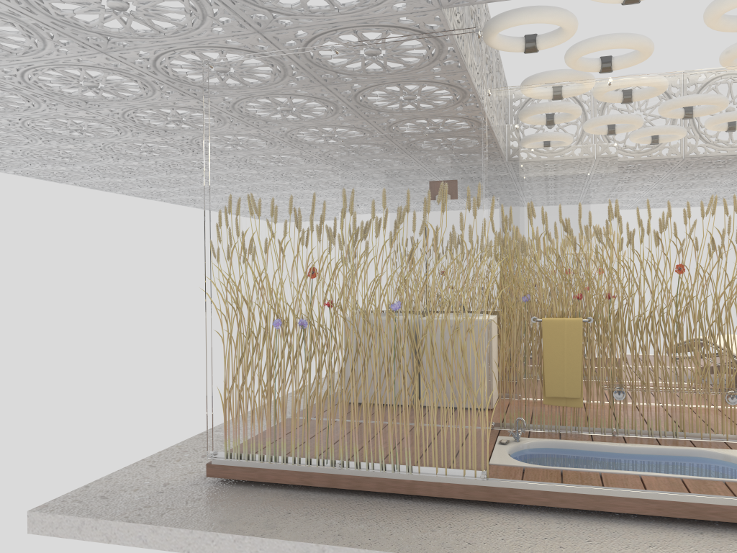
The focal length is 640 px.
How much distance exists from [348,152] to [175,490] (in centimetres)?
240

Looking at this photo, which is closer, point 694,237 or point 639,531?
point 639,531

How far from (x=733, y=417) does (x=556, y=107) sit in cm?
252

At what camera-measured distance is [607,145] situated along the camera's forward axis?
4.65 metres

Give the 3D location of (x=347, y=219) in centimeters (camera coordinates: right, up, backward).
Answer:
(-12, 34, -388)

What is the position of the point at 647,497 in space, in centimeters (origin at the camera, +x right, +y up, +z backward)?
(150, -119, -344)

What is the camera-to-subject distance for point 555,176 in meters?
4.75

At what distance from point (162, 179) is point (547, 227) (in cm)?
742

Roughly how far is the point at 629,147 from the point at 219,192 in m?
2.91

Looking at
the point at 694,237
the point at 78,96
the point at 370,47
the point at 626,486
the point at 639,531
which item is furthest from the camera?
the point at 78,96

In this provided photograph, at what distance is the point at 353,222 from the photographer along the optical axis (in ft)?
12.7

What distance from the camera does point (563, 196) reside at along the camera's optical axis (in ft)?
15.5

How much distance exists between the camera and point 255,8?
3.81m

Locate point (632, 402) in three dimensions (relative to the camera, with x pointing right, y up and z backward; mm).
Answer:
(1902, -906, -4603)

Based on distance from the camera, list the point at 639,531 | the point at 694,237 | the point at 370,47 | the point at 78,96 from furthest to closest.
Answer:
the point at 78,96 > the point at 694,237 > the point at 370,47 > the point at 639,531

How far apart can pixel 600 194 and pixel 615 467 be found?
6.28 feet

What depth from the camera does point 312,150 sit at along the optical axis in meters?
3.95

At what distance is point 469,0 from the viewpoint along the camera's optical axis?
3.74 m

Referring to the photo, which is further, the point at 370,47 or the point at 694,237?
the point at 694,237

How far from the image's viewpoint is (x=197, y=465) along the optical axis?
15.1 feet

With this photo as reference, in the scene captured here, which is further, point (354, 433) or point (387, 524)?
point (354, 433)

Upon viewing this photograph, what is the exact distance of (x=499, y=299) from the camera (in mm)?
4864

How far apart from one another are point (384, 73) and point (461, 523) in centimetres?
261
